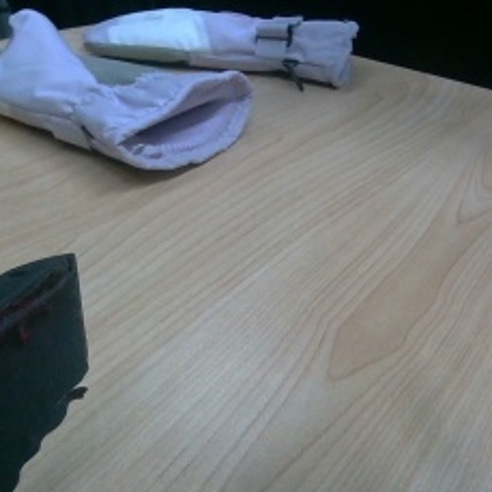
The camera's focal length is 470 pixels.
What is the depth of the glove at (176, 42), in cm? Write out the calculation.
Physical span: about 23.4 cm
Edge pixels: (84, 35), (348, 56)
Span in pixels = sqrt((348 - 84)^2 + (56 - 35)^2) = 265 px
Distance from the camera = focal length * physical span / span in pixels = 470 * 23.4 / 265 = 41.5 cm
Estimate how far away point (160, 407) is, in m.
0.144
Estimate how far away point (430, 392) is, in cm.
15.5
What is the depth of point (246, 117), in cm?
30.2
